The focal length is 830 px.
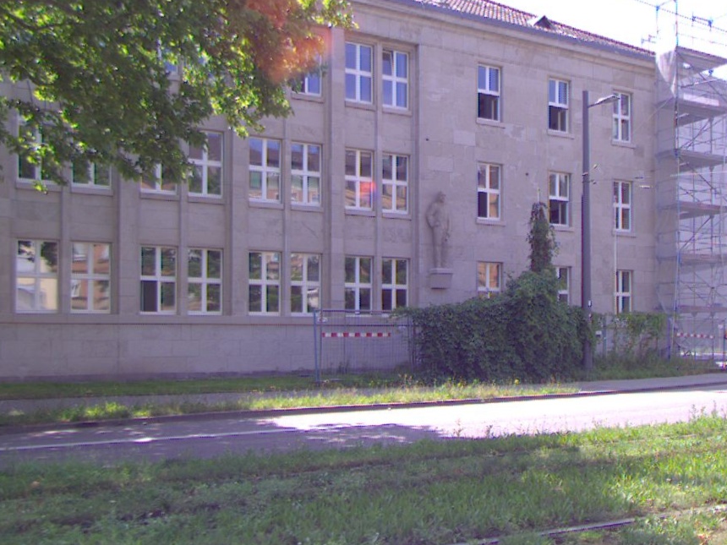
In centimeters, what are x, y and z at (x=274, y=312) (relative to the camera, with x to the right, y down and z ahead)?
(-276, 122, 2657)

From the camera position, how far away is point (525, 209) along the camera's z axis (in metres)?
31.2

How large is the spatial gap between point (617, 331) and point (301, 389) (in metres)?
17.4

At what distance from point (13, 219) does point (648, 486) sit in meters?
21.2

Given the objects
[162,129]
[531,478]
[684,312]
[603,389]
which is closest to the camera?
[531,478]

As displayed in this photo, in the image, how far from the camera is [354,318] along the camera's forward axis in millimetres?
27700

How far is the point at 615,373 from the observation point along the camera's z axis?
25.8 meters

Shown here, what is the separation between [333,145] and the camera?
2793 centimetres

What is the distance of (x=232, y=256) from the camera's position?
26256mm

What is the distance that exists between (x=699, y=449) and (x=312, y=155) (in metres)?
22.1

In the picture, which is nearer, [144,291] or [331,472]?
[331,472]

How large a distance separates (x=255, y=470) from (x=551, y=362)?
58.0 ft

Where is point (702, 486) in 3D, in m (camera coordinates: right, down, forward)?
(2.99, 1.81, 7.03)

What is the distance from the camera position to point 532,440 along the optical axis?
10512 mm

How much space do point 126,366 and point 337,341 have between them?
6660 millimetres

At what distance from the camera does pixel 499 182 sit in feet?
101

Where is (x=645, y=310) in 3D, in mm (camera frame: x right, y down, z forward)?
(10045, 1279, 28847)

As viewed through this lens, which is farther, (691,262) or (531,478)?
(691,262)

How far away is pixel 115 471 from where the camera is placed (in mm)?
8201

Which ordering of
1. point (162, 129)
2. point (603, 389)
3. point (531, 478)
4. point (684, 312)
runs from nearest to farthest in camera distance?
point (531, 478) < point (162, 129) < point (603, 389) < point (684, 312)

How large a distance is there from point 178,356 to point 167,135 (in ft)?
32.9

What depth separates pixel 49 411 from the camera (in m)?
14.5
